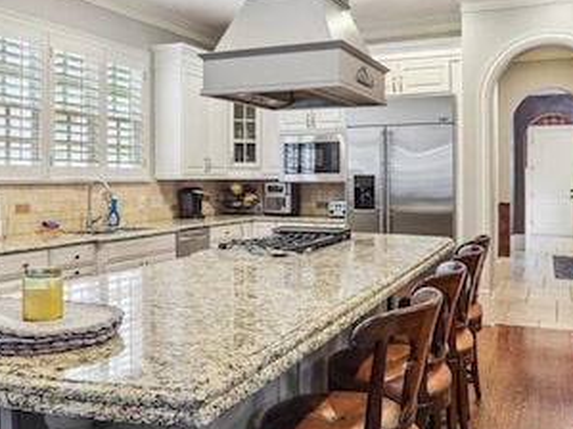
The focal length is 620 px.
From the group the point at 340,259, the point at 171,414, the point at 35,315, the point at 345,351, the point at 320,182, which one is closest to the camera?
the point at 171,414

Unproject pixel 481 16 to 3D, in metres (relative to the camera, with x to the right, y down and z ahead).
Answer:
(1.67, -1.71, 5.27)

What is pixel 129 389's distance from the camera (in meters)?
1.10

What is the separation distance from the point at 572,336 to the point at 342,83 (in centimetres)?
341

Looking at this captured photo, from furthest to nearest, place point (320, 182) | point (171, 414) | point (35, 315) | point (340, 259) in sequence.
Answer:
point (320, 182) → point (340, 259) → point (35, 315) → point (171, 414)

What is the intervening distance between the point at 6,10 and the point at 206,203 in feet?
9.32

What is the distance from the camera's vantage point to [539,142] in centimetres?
1126

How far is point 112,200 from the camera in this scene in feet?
15.9

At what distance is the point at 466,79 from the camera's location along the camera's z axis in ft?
17.5

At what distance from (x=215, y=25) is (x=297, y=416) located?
527cm

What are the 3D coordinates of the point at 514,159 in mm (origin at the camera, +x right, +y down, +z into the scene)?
(3832, -939, 10522)

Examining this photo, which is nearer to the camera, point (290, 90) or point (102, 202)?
point (290, 90)

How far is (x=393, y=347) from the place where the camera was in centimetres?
244

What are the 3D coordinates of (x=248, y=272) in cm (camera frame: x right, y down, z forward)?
(-15, 22, 241)

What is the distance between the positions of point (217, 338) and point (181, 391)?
35 cm

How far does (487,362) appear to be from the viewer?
431 centimetres

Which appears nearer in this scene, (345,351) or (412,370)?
(412,370)

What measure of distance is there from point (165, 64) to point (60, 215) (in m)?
1.70

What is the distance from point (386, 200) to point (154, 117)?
7.26 ft

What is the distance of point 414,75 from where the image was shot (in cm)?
557

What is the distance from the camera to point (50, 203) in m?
4.51

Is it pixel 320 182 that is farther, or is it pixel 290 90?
pixel 320 182

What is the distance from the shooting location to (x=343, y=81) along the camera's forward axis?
277 cm
